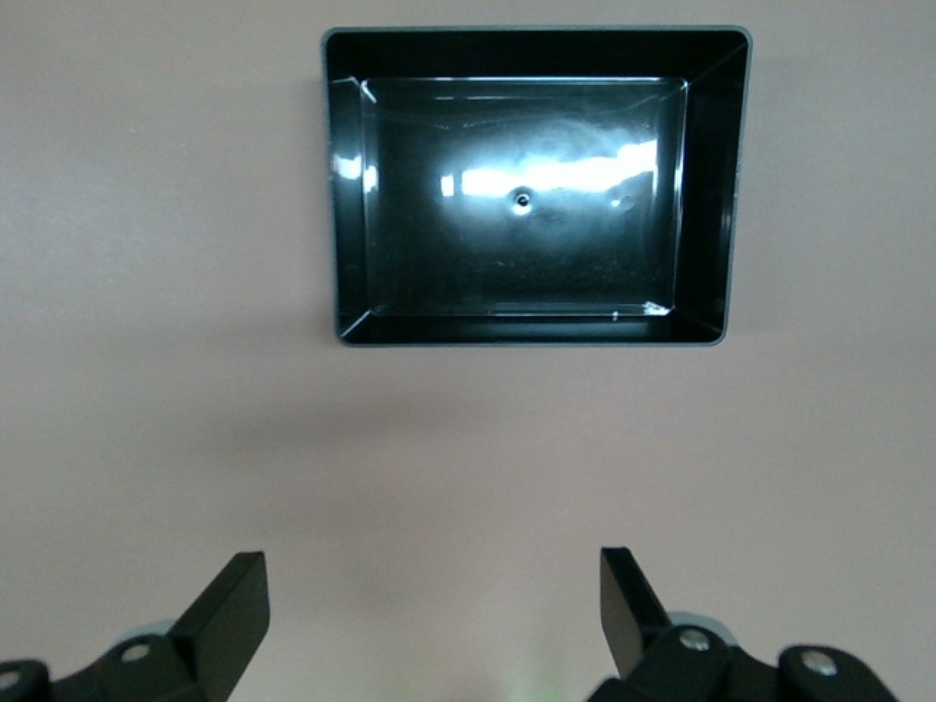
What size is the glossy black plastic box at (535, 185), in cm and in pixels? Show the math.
Real span ≈ 33.3 cm
Opposite edges: (333, 187), (736, 185)
Span in the image = √((736 - 333)² + (187 - 185)²) = 403 px
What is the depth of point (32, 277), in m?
0.544
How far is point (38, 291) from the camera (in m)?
0.547
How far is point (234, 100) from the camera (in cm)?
50.9
